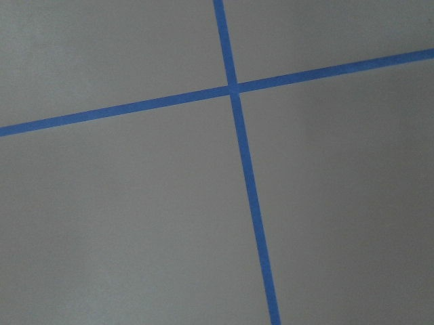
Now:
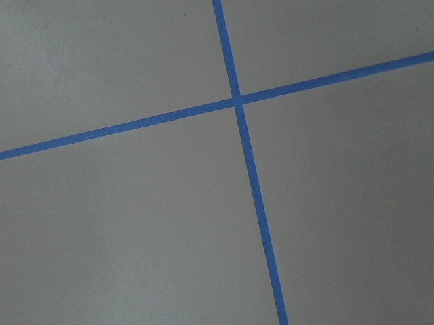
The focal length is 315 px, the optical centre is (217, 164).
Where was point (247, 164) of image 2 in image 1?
[242, 159]
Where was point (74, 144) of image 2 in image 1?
[46, 130]
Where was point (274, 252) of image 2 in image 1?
[269, 257]
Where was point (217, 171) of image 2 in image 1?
[208, 166]
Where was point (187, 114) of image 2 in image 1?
[177, 100]
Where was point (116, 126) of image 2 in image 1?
[96, 111]
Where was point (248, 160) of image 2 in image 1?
[243, 154]
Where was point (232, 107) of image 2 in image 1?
[228, 96]
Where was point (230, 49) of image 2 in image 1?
[228, 31]
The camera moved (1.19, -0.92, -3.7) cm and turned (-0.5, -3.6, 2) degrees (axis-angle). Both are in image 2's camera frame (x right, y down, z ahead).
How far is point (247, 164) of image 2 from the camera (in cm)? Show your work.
In image 1: (242, 159)
Lens distortion: small
Without the rotation = (242, 159) rotated by (0.5, 3.6, -2) degrees = (262, 155)
Disparity in x = 262 - 247 = 15 px
Pixels from centre = 262 - 217 = 45 px
Depth = (focal length * move right - pixels from centre * move ahead) / disparity = (315 * 1.19 - 45 * (-3.7)) / 15 = (374.85 - (-166.5)) / 15 = 541.35 / 15 = 36.1 cm
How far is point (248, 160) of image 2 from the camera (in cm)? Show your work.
In image 1: (243, 154)
Lens distortion: small
Without the rotation = (243, 154) rotated by (0.5, 3.6, -2) degrees = (263, 150)
Disparity in x = 263 - 248 = 15 px
Pixels from centre = 263 - 217 = 46 px
Depth = (focal length * move right - pixels from centre * move ahead) / disparity = (315 * 1.19 - 46 * (-3.7)) / 15 = (374.85 - (-170.2)) / 15 = 545.05 / 15 = 36.3 cm
